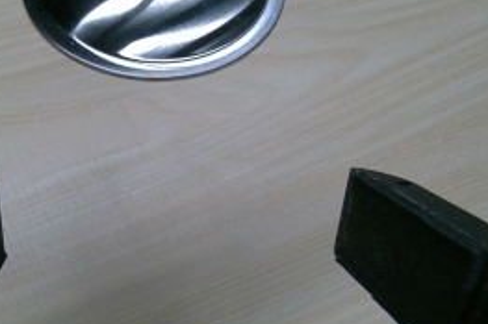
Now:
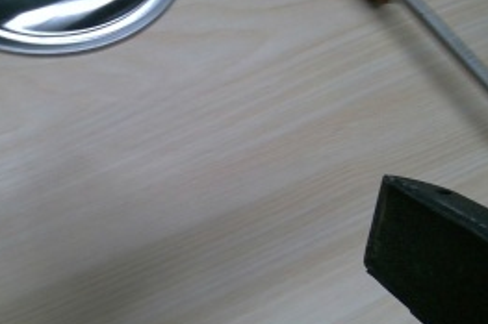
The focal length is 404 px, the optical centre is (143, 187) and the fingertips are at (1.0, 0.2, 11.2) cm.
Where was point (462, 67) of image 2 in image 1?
out of view
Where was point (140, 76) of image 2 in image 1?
[249, 95]
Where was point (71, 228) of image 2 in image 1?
[198, 232]
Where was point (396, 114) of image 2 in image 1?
out of view
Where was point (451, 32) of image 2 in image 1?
out of view
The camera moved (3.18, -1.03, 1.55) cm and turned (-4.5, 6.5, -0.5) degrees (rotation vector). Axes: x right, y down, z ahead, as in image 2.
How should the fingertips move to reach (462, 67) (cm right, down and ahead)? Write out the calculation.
In image 1: out of view, so can't triangulate
Depth ≈ 20.3 cm
Right of the camera ≈ 16.3 cm
Down from the camera ≈ -6.1 cm
From the fingertips = (right, down, depth) - fingertips = (16.3, -6.1, 20.3) - (1.0, 0.2, 11.2) = (15.3, -6.3, 9.1) cm
Would closing now pinch that exact spot? no
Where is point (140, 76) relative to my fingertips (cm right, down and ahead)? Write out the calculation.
In image 1: (249, 95)
Lens distortion: small
With the camera's turn undone = (249, 95) rotated by (4.5, -6.5, 0.5) degrees = (204, 64)
Parallax in x = 204 - 140 = 64 px
Pixels from centre = 204 - 143 = 61 px
Depth = (focal length × move right - pixels from centre × move ahead) / parallax = (404 × 3.18 - 61 × 1.55) / 64 = (1284.72 - 94.55) / 64 = 1190.17 / 64 = 18.6 cm
Right of the camera = (x - centre x) × depth / focal length = (140 - 143) × 18.6 / 404 = -0.1 cm
Down from the camera = (y - centre y) × depth / focal length = (76 - 187) × 18.6 / 404 = -5.1 cm
From the fingertips = (right, down, depth) - fingertips = (-0.1, -5.1, 18.6) - (1.0, 0.2, 11.2) = (-1.1, -5.3, 7.4) cm
Would closing now pinch that exact spot? no
